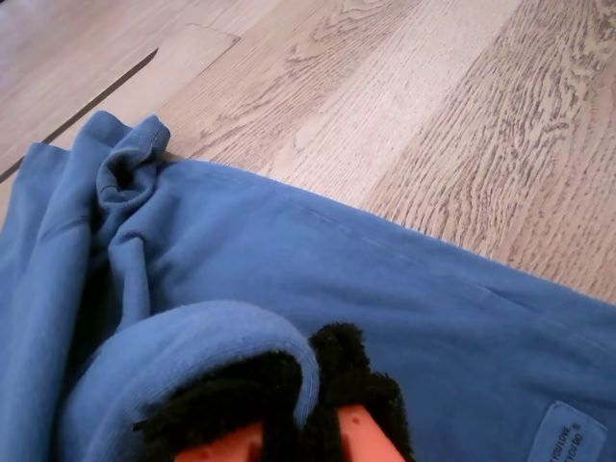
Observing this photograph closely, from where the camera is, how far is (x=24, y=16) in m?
0.494

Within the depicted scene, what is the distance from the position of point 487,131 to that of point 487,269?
8.5cm

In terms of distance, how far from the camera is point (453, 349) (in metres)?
0.133

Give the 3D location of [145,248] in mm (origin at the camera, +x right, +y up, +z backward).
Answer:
(-80, -11, -196)

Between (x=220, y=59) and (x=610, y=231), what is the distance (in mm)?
290

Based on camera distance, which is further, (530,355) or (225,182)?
(225,182)

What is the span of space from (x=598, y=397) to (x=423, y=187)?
0.361 feet

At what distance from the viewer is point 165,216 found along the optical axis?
20.6 centimetres

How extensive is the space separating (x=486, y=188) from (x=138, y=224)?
0.194 metres

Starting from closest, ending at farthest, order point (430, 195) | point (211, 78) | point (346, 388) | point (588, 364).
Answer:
point (346, 388) < point (588, 364) < point (430, 195) < point (211, 78)

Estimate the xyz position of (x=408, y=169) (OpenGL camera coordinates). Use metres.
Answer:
(0.072, 0.034, -0.184)

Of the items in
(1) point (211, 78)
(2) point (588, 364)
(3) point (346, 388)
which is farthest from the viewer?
(1) point (211, 78)

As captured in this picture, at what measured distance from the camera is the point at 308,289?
0.163 meters

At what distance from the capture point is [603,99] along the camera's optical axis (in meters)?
0.170

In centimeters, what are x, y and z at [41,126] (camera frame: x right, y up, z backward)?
(-22.6, 9.8, -31.0)

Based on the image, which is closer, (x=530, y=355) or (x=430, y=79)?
(x=530, y=355)

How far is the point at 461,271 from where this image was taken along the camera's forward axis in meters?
0.146

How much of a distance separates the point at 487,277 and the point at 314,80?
0.179 m

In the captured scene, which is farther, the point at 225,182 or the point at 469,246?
the point at 225,182

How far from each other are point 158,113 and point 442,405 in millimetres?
277

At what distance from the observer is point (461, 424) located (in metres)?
0.120

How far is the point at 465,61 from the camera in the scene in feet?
0.698

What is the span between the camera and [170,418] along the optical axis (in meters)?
0.070
